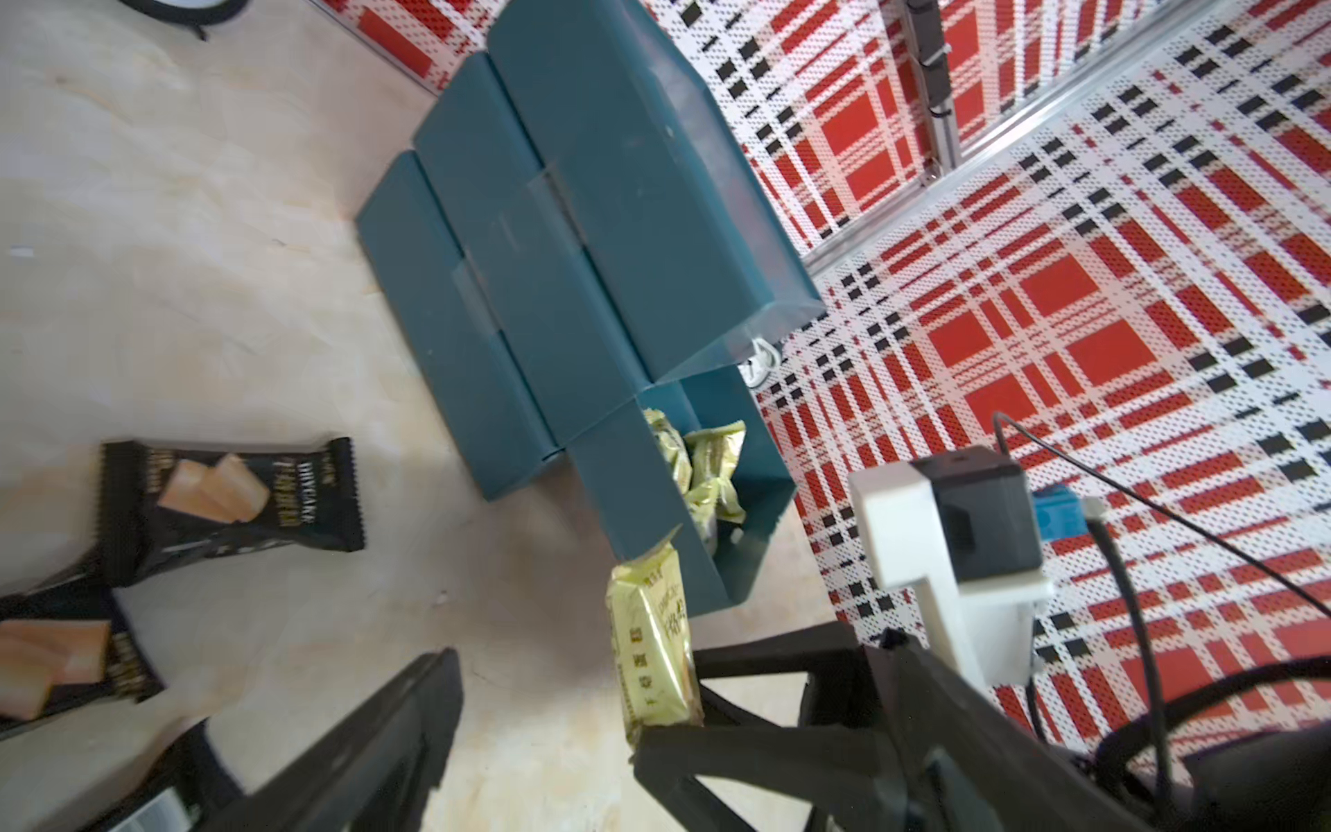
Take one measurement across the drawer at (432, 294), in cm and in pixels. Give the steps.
Real size ≈ 20.1 cm
Opposite edges: (379, 184), (524, 482)
Apparent size = √((524 − 379)² + (482 − 184)²) = 331 px
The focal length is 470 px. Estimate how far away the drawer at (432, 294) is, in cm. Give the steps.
Depth = focal length × real size / apparent size = 470 × 20.1 / 331 = 28.5 cm
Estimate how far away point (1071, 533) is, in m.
0.135
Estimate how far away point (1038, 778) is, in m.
0.061
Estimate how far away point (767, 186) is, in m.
0.768
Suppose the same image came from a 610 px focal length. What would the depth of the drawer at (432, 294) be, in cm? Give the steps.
Depth = focal length × real size / apparent size = 610 × 20.1 / 331 = 37.0 cm
